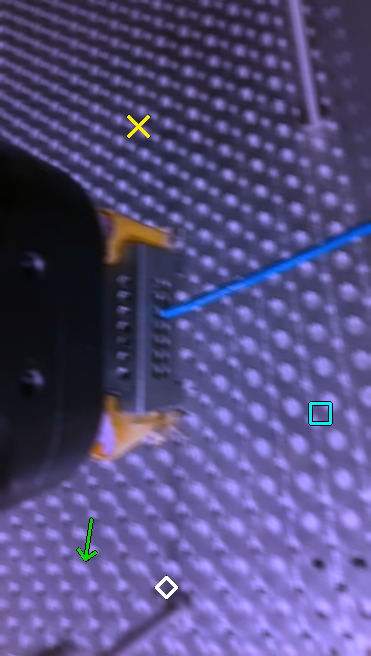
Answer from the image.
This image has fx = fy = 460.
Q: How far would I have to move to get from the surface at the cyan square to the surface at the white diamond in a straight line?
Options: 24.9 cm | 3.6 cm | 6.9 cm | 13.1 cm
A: 13.1 cm
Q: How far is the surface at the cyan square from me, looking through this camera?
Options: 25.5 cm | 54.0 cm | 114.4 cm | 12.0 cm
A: 25.5 cm
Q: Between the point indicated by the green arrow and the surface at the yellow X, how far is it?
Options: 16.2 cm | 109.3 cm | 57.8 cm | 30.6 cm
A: 30.6 cm
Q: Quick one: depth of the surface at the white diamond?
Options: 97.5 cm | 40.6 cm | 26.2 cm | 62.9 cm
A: 26.2 cm
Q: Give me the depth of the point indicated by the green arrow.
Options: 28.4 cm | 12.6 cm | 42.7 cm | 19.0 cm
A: 28.4 cm
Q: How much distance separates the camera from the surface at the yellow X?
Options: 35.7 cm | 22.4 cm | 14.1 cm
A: 35.7 cm
